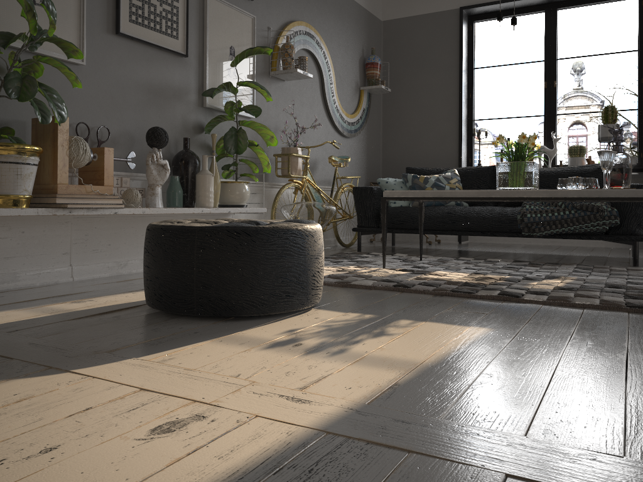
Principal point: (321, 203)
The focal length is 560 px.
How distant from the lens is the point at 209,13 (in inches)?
154

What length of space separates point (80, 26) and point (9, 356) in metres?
2.08

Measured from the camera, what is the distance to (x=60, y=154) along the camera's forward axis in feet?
8.60

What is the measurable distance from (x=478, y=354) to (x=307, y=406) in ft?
2.07

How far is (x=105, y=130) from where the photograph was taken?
10.4ft

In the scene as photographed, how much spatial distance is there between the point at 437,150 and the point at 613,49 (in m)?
32.2

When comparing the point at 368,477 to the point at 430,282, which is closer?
the point at 368,477

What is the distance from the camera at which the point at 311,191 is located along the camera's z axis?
4791mm

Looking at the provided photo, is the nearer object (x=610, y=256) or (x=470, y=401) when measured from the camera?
(x=470, y=401)

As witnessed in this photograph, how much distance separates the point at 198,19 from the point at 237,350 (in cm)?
289

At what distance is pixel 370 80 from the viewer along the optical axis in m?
6.11

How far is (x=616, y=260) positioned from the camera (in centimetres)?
437

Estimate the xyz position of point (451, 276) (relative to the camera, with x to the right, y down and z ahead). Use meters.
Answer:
(0.73, 0.41, 3.13)

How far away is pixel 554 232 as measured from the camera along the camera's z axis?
159 inches

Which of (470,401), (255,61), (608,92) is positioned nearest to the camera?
(470,401)

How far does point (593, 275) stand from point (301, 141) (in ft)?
8.84

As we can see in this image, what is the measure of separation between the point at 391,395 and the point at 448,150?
17.3 ft

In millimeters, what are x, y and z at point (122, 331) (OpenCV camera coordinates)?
(-645, 416, 1803)

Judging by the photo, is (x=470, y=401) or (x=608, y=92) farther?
(x=608, y=92)

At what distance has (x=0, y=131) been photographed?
8.32ft

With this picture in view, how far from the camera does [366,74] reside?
6.16 m

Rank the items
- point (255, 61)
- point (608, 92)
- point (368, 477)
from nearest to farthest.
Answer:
point (368, 477) < point (255, 61) < point (608, 92)

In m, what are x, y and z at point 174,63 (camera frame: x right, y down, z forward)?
(-0.96, -0.91, 3.63)
